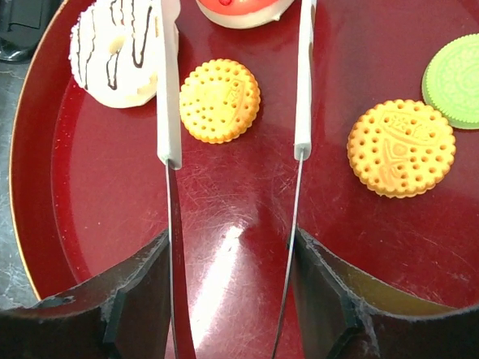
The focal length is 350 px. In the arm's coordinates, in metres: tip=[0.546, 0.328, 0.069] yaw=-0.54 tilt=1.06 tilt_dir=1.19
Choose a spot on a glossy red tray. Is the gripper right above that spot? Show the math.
Glossy red tray: pixel (468, 243)
Spot straight below the gripper: (258, 238)
Error right in the image ≈ 0.102 m
Error up in the image ≈ -0.003 m
Image right, in the arm's axes = (cos(yaw), sin(yaw)) = (cos(-0.54), sin(-0.54)) = (0.858, -0.514)
Image up, in the arm's axes = (-sin(yaw), cos(yaw)) = (0.514, 0.858)
Move = error right × image right + error up × image up = 0.102 × (0.858, -0.514) + (-0.003) × (0.514, 0.858) = (0.086, -0.055) m
Target = tip + move = (0.546, 0.328) + (0.086, -0.055) = (0.632, 0.273) m
Distance to move = √(0.086² + (-0.055)²) = 0.102 m
Lined up (within 0.02 m)? 0.102 ≥ 0.02, so no
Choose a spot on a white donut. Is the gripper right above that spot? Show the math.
White donut: pixel (114, 56)
Spot straight below the gripper: (258, 238)
Error right in the image ≈ -0.077 m
Error up in the image ≈ 0.104 m
Image right, in the arm's axes = (cos(yaw), sin(yaw)) = (cos(-0.54), sin(-0.54)) = (0.858, -0.514)
Image up, in the arm's axes = (-sin(yaw), cos(yaw)) = (0.514, 0.858)
Move = error right × image right + error up × image up = -0.077 × (0.858, -0.514) + 0.104 × (0.514, 0.858) = (-0.013, 0.129) m
Target = tip + move = (0.546, 0.328) + (-0.013, 0.129) = (0.533, 0.457) m
Distance to move = √((-0.013)² + 0.129²) = 0.130 m
Lined up (within 0.02 m)? 0.130 ≥ 0.02, so no
